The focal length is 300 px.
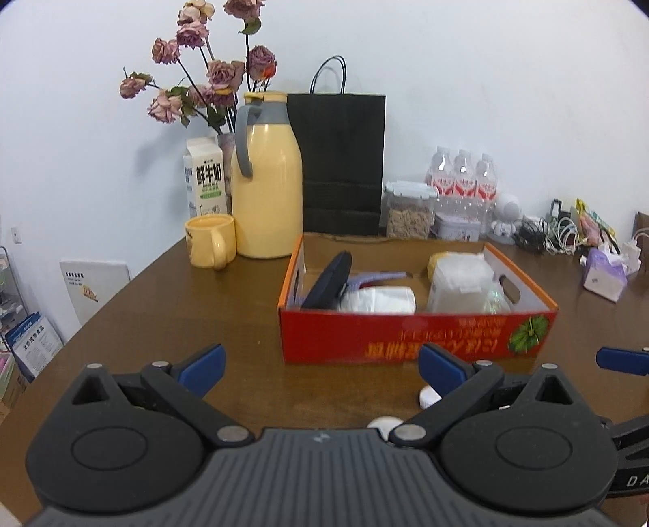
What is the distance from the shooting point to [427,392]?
0.259m

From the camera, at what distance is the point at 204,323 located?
0.374m

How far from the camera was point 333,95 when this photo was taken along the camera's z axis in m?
0.566

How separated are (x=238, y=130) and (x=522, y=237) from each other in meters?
0.751

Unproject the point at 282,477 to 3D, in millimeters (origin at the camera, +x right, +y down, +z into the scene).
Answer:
(-8, 38, 46)

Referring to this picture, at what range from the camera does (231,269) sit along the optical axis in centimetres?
52.3

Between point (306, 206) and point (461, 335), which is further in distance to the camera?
point (306, 206)

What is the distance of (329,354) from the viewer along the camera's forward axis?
304mm

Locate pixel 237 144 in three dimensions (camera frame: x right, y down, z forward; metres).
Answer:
(-0.137, -0.205, 0.447)

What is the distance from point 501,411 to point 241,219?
53.6cm

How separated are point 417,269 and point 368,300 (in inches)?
7.86

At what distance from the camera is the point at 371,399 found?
0.269 meters

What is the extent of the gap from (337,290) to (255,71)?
455 mm

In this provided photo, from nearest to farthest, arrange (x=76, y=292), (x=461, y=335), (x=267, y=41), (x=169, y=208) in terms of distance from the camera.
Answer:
(x=461, y=335), (x=267, y=41), (x=169, y=208), (x=76, y=292)

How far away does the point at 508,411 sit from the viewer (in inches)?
2.36

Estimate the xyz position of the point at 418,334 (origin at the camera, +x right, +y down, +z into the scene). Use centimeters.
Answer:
(9.6, 6.3, 28.8)

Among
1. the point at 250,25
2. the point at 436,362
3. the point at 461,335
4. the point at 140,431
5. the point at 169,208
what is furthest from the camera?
the point at 169,208

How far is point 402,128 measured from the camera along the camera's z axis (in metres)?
0.676

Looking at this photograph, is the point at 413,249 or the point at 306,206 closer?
the point at 413,249

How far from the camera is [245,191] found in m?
0.516

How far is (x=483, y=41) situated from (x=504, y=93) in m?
0.153

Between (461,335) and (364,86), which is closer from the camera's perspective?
(461,335)

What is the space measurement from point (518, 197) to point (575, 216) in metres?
0.218
